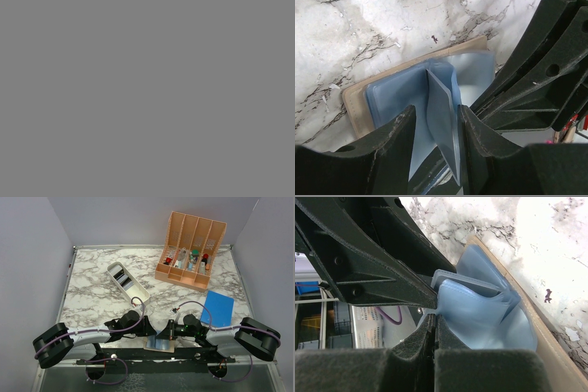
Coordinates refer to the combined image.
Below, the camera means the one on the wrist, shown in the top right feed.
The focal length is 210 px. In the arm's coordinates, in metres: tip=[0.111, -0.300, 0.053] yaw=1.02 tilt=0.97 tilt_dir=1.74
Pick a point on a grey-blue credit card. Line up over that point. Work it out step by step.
Grey-blue credit card: pixel (440, 104)
Going straight down, the gripper lands at: (409, 98)
Offset right in the picture ≈ 0.010 m
Offset up in the picture ≈ -0.001 m
Picture right, in the arm's axes = (cos(yaw), sin(yaw)) = (cos(1.02), sin(1.02)) = (0.523, 0.852)
Picture up, in the arm's axes = (-sin(yaw), cos(yaw)) = (-0.852, 0.523)
Move = offset right × picture right + offset up × picture up = 0.010 × (0.523, 0.852) + (-0.001) × (-0.852, 0.523) = (0.006, 0.008) m
Target = tip + move = (0.111, -0.300) + (0.006, 0.008) = (0.117, -0.292) m
Distance to move = √(0.006² + 0.008²) = 0.010 m
Lined up before moving (within 0.02 m)? 0.010 < 0.02, so yes
